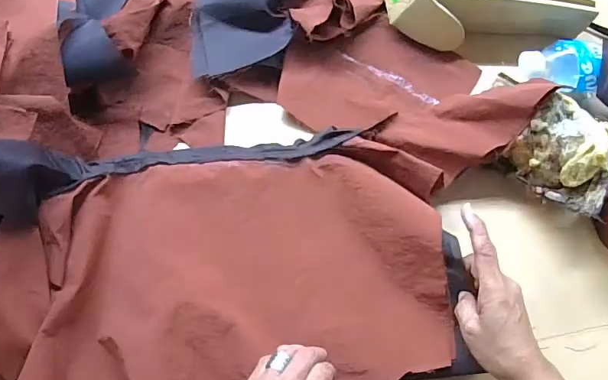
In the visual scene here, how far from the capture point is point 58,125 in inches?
16.47

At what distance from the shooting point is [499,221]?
17.02 inches

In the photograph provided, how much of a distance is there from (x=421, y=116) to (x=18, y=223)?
394 millimetres

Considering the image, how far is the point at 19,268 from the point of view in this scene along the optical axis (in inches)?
14.79

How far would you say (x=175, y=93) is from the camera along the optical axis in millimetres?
488

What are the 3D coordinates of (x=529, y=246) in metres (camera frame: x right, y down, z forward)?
(0.221, 0.047, 0.422)

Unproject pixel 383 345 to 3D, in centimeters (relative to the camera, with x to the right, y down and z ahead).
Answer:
(6.9, 13.2, 38.4)

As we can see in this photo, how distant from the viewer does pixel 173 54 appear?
19.74 inches

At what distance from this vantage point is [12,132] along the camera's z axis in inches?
14.52

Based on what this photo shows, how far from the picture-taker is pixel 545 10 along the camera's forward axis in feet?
1.47

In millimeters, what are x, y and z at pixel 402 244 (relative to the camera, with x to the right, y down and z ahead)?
(85, 46, 399)

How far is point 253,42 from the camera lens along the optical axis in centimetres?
48.2

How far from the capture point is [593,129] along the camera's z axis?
37.9 cm
